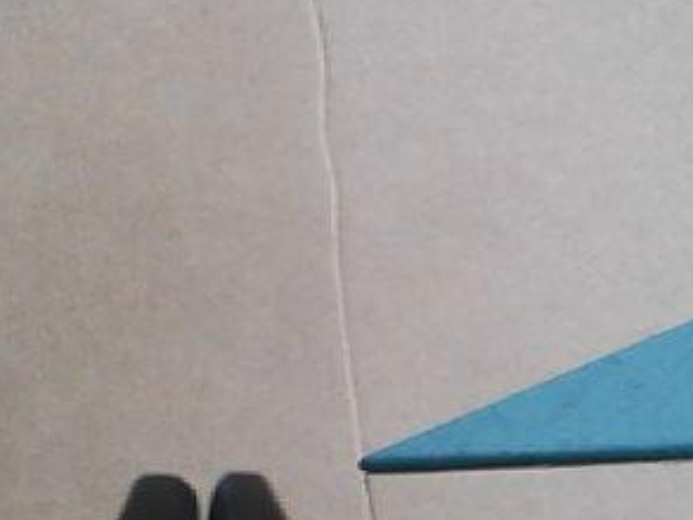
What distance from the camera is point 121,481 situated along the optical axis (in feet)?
0.74

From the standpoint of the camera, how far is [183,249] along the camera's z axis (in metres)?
0.22

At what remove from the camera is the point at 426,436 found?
23.2cm

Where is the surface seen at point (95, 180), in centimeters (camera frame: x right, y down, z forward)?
(-4.7, -1.5, 21.6)

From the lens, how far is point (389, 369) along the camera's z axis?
0.752ft

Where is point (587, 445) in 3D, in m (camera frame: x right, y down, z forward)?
(0.046, 0.036, 0.237)

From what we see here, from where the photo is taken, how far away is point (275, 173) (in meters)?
0.22

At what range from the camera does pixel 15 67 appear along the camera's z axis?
211 millimetres

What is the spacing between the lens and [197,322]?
223 mm

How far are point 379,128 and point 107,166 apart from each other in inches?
2.03

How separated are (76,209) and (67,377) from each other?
0.108ft

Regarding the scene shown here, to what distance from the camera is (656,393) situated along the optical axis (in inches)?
9.33

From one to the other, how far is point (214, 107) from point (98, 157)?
24 mm

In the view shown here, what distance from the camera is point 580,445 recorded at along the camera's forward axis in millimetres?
237

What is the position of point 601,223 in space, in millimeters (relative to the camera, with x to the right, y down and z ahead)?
(47, -7, 230)

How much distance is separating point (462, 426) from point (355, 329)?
28 mm

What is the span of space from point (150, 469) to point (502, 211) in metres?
0.08

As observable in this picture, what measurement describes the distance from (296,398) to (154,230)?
0.141 feet
